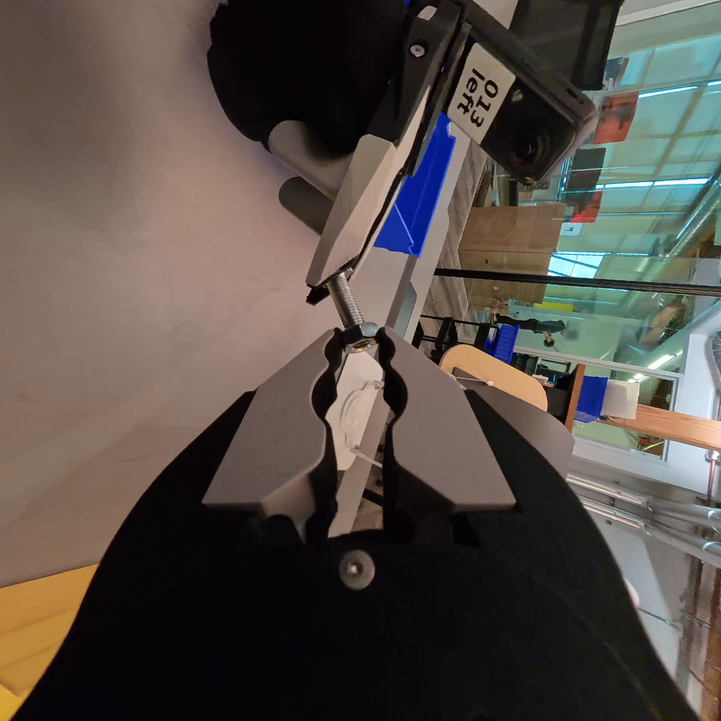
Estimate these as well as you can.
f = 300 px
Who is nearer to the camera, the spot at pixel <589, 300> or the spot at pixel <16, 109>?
The spot at pixel <16, 109>
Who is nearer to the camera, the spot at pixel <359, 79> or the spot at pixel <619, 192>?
The spot at pixel <359, 79>
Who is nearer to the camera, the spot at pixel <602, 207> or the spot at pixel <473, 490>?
The spot at pixel <473, 490>
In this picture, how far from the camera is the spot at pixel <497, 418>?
8.4 centimetres
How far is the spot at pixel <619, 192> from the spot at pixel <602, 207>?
27.4 centimetres
